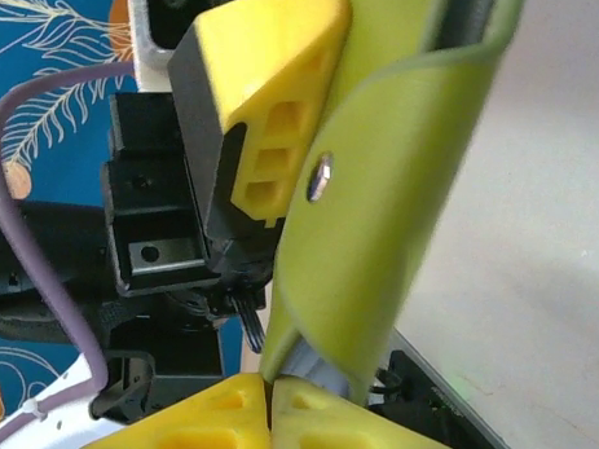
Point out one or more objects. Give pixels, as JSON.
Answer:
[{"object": "silver snap stud", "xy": [318, 172]}]

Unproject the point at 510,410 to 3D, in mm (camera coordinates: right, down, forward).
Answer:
(158, 141, 395)

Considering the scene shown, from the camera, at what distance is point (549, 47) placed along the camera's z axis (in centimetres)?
36.3

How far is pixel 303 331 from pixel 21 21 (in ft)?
2.00

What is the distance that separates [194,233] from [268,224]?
1.52 inches

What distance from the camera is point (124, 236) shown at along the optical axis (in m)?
0.16

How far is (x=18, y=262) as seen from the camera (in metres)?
0.21

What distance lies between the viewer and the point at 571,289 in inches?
13.50

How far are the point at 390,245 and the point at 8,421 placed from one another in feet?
1.20

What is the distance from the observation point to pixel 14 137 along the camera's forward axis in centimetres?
57.5

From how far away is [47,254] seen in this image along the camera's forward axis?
8.23 inches

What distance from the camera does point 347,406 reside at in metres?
0.08

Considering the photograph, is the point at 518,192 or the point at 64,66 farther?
the point at 64,66

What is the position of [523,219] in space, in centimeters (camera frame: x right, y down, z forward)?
(16.4, -0.4, 38.5)

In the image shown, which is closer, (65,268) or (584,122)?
(65,268)

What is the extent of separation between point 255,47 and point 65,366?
2.271 ft

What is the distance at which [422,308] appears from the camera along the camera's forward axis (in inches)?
20.33

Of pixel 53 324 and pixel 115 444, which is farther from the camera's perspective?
pixel 53 324
